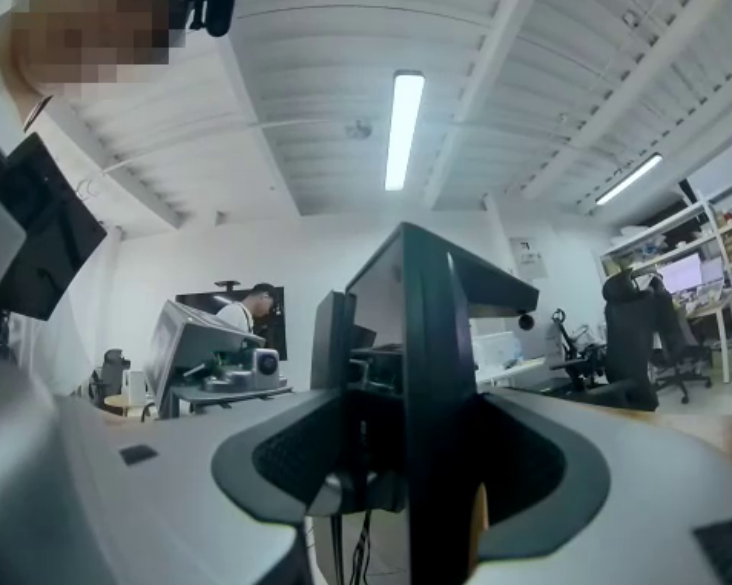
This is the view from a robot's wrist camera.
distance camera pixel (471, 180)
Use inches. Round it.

102 inches.

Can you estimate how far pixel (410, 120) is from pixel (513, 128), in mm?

1267 millimetres.

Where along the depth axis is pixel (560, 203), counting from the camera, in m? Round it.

3.00 metres.

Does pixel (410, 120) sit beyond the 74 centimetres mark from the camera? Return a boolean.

True

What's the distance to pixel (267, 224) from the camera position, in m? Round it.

2.95 metres.

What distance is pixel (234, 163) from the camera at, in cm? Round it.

214 centimetres.

